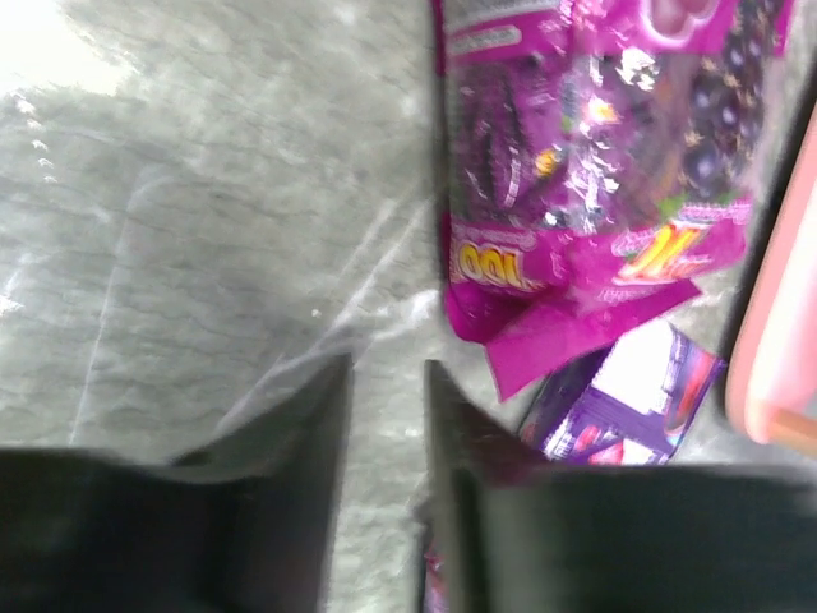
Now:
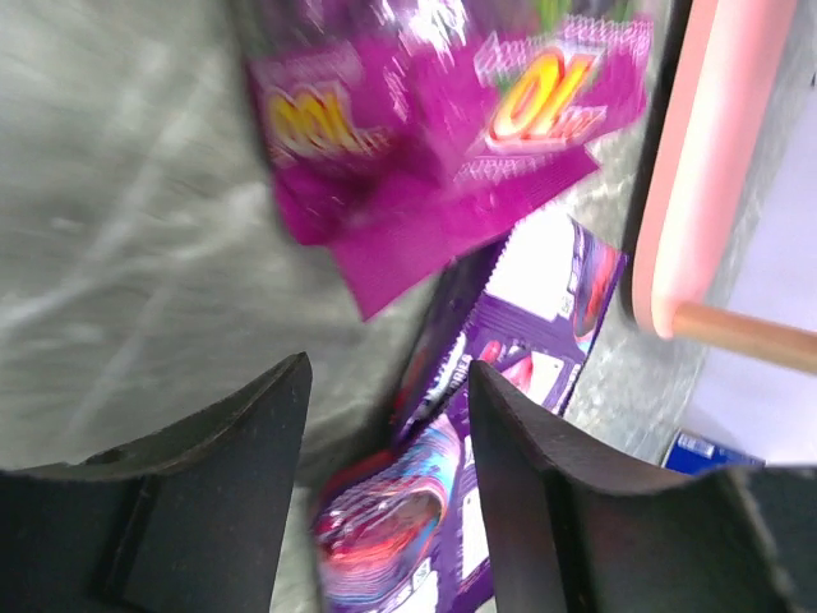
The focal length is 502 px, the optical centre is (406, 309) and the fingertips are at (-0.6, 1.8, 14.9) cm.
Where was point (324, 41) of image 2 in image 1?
[513, 225]
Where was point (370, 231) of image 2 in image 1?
[517, 338]
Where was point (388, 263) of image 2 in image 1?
[523, 360]
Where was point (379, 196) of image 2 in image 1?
[530, 317]
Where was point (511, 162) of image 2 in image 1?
[625, 292]
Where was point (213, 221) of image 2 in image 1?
[400, 314]
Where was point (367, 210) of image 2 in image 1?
[520, 326]
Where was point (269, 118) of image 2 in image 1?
[458, 256]
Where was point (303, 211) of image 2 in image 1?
[462, 313]
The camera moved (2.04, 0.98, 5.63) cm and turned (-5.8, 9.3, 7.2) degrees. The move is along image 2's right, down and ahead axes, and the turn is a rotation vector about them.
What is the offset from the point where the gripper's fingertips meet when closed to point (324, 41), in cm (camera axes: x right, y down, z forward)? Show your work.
Match in image 1: (513, 225)
Lens distortion: small
Corrected for the turn = (513, 225) rotated by (5.8, -9.3, -7.2) degrees = (417, 166)
Parallax in y = 166 − 41 = 125 px
Pixels from centre = 166 − 309 = -143 px
Depth = (focal length × move down − pixels from centre × move ahead) ÷ parallax = (502 × 0.98 − (-143) × 5.63) ÷ 125 = (491.96 − (-805.09)) ÷ 125 = 1297.05 ÷ 125 = 10.4 cm
Right of the camera = (x − centre x) × depth ÷ focal length = (324 − 406) × 10.4 ÷ 502 = -1.7 cm
Down from the camera = (y − centre y) × depth ÷ focal length = (41 − 309) × 10.4 ÷ 502 = -5.6 cm
From the fingertips = (right, down, depth) − fingertips = (-1.7, -5.6, 10.4) − (-0.6, 1.8, 14.9) = (-1.1, -7.4, -4.5) cm
Between the fingers? no
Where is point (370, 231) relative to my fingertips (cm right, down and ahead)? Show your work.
Match in image 1: (517, 338)
Lens distortion: small
Corrected for the turn = (517, 338) rotated by (5.8, -9.3, -7.2) degrees = (433, 278)
Parallax in x = 433 − 370 = 63 px
Pixels from centre = 433 − 406 = 27 px
Depth = (focal length × move right − pixels from centre × move ahead) ÷ parallax = (502 × 2.04 − 27 × 5.63) ÷ 63 = (1024.08 − 152.01) ÷ 63 = 872.07 ÷ 63 = 13.8 cm
Right of the camera = (x − centre x) × depth ÷ focal length = (370 − 406) × 13.8 ÷ 502 = -1.0 cm
Down from the camera = (y − centre y) × depth ÷ focal length = (231 − 309) × 13.8 ÷ 502 = -2.1 cm
From the fingertips = (right, down, depth) − fingertips = (-1.0, -2.1, 13.8) − (-0.6, 1.8, 14.9) = (-0.4, -3.9, -1.1) cm
Between the fingers? no
